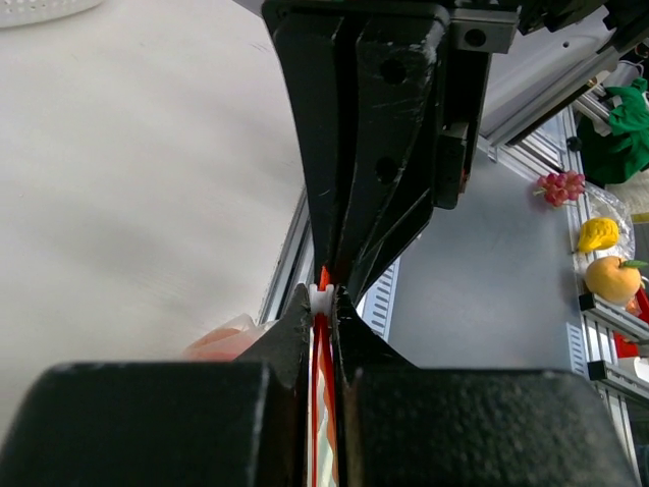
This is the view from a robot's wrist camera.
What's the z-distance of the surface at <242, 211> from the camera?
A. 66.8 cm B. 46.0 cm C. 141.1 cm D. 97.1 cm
B
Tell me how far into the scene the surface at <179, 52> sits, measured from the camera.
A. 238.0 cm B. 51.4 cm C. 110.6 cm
B
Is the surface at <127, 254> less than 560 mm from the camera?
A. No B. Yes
B
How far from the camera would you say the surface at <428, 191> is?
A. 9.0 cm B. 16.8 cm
B
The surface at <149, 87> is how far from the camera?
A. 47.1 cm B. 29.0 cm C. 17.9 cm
A
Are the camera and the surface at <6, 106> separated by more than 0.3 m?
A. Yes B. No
A
